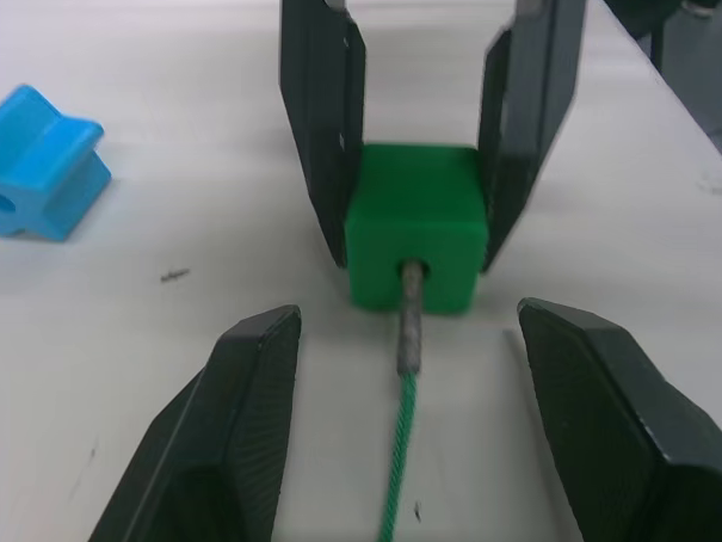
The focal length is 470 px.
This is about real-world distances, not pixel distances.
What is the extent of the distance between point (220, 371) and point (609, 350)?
0.06m

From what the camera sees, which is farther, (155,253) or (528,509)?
(155,253)

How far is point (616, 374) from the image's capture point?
6.2cm

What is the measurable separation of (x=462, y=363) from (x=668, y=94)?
145 mm

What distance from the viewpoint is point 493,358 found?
10.1 cm

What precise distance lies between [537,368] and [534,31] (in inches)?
2.33

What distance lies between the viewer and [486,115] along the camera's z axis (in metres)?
0.10

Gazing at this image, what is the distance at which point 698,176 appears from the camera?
143mm

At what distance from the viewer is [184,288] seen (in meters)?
0.12

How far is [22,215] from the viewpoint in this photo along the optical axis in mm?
123

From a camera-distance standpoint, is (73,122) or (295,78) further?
(73,122)

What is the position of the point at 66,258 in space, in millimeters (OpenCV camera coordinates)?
(-80, -3, 128)

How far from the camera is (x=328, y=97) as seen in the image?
9.2 centimetres

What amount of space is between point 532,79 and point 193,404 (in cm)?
7.6

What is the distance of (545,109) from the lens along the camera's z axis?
85 mm

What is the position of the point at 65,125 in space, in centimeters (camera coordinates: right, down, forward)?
(-8.1, -4.0, 12.9)

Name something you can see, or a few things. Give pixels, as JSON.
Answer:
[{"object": "lace", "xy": [395, 468]}]
